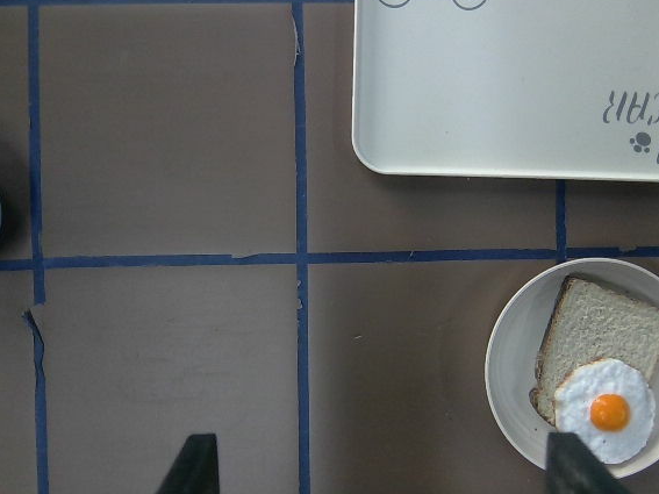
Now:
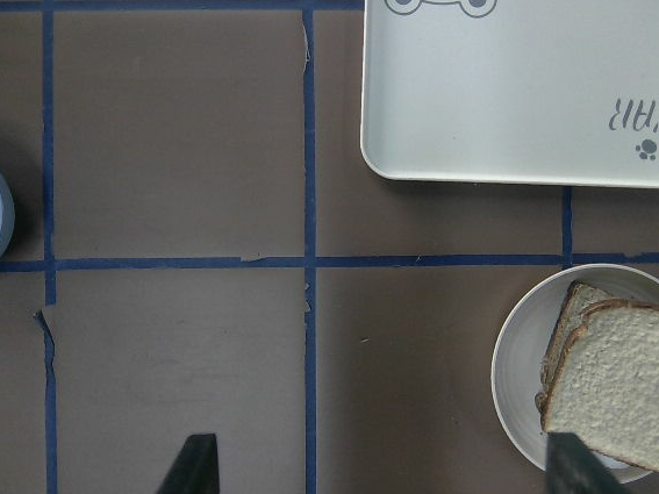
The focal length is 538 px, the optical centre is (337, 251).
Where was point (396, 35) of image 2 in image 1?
[388, 28]
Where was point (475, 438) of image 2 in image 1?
[470, 435]
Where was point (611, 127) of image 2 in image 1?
[605, 120]
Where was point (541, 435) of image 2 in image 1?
[535, 431]
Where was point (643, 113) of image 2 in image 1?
[637, 105]
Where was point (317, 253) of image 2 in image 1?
[309, 250]
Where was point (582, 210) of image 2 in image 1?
[577, 204]
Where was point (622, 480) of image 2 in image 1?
[618, 476]
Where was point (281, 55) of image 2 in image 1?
[271, 48]
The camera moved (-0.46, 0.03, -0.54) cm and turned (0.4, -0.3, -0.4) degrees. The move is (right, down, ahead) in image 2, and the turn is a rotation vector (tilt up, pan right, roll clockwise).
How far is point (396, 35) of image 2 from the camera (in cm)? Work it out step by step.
In image 1: (388, 28)
Lens distortion: small
Without the rotation = (388, 28) rotated by (-0.4, 0.3, 0.4) degrees = (392, 33)
Parallax in x = 392 - 396 = -4 px, too small to triangulate
Depth by eye ≈ 49.7 cm
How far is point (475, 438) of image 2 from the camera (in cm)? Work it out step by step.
In image 1: (470, 435)
Lens distortion: small
Without the rotation = (470, 435) rotated by (-0.4, 0.3, 0.4) degrees = (472, 440)
Parallax in x = 472 - 475 = -3 px, too small to triangulate
Depth by eye ≈ 50.4 cm
